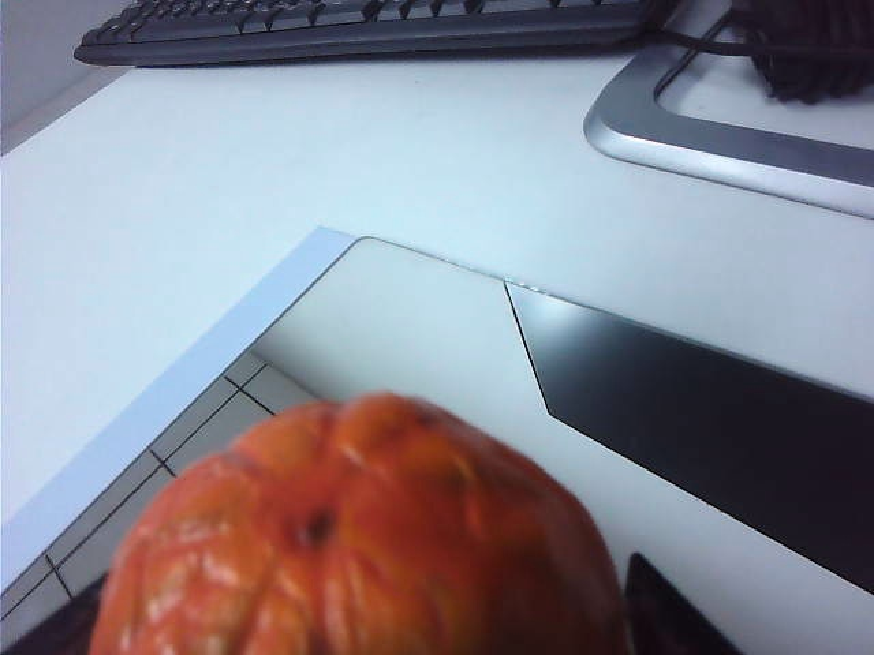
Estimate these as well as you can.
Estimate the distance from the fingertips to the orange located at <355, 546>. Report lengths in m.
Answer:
0.033
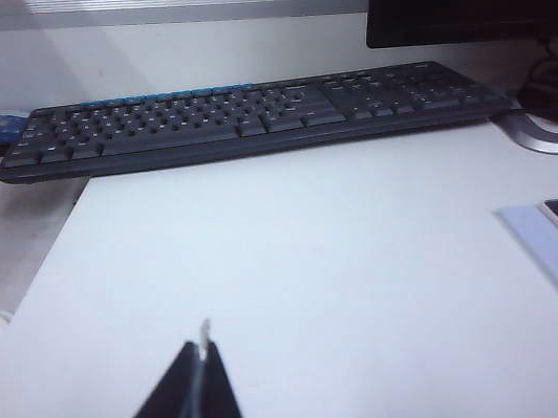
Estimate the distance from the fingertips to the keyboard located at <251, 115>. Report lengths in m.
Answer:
0.343
